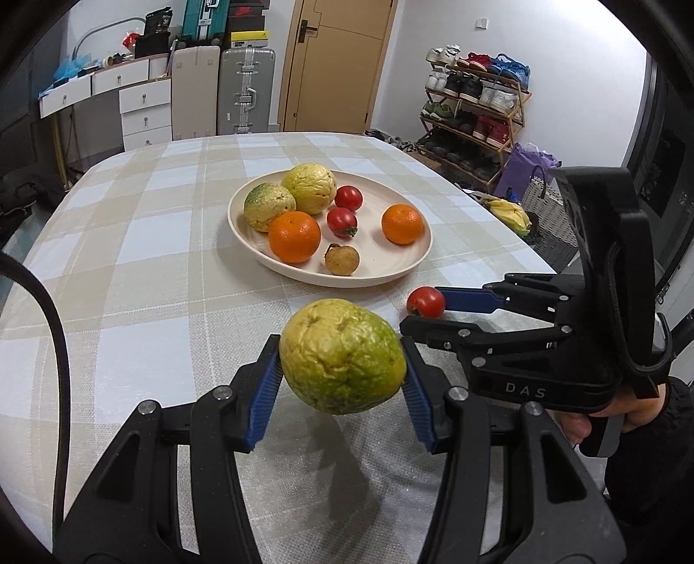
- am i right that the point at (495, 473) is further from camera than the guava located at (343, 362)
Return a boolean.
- true
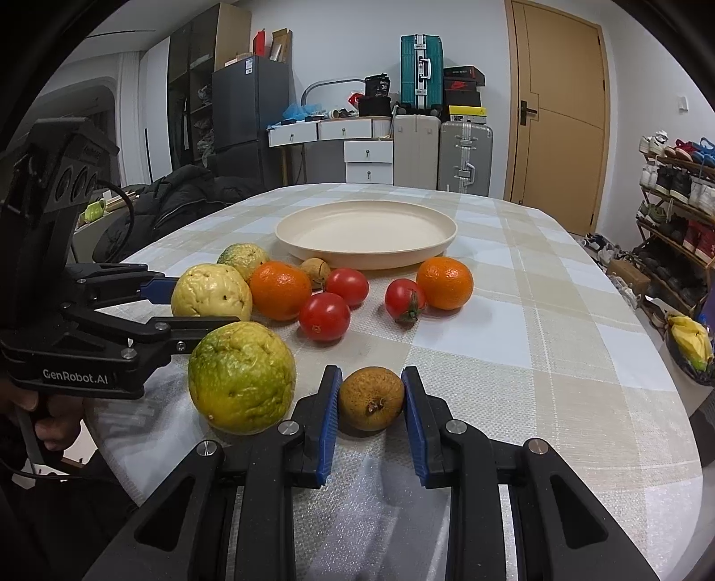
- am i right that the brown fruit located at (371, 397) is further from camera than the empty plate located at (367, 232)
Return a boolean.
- false
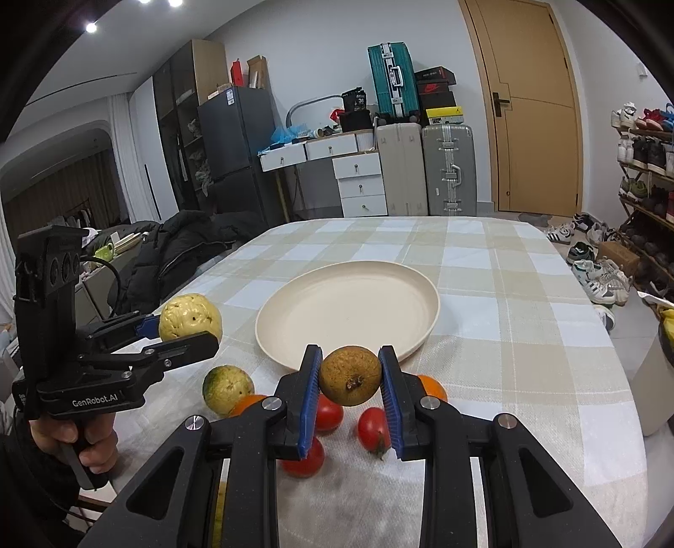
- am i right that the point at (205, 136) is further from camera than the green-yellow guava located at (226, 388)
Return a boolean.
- true
